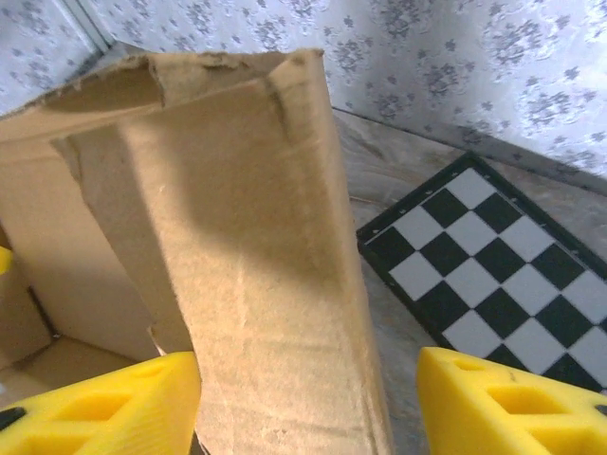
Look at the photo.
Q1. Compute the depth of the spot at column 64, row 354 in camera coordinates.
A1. 278 mm

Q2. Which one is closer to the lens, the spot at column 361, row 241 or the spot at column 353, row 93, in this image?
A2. The spot at column 361, row 241

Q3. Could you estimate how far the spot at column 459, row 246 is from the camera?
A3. 397 mm

